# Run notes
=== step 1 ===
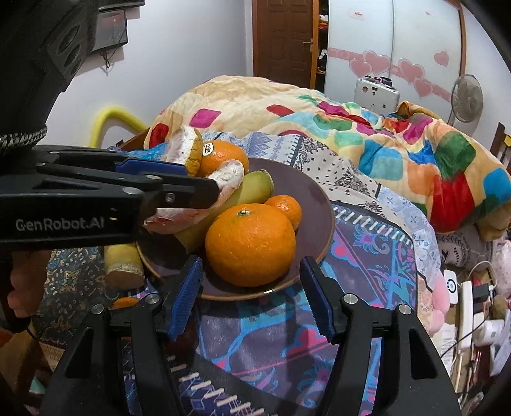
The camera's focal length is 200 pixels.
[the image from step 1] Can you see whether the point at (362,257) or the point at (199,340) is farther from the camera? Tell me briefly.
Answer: The point at (362,257) is further away.
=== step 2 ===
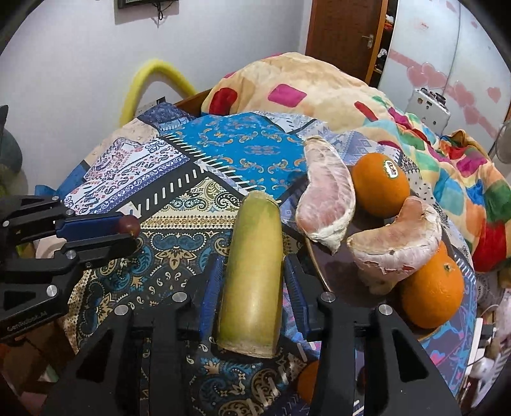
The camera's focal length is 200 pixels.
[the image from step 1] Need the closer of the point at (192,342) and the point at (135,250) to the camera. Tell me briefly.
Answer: It's the point at (192,342).
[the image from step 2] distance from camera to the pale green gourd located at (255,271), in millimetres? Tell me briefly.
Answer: That's 103 mm.
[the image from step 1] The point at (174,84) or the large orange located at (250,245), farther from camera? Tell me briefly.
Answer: The point at (174,84), by depth.
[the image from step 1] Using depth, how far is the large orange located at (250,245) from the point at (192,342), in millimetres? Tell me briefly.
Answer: Best guess: 84 mm.
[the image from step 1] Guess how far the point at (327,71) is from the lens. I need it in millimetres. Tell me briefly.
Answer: The depth is 1435 mm.
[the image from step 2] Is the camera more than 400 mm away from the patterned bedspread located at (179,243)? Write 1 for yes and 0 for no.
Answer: 0
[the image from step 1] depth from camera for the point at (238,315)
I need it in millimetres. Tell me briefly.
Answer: Estimated at 132 mm.
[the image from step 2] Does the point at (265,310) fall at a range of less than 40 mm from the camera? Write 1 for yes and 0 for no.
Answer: 0
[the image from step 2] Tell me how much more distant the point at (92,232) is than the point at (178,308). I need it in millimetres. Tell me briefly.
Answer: by 42 mm
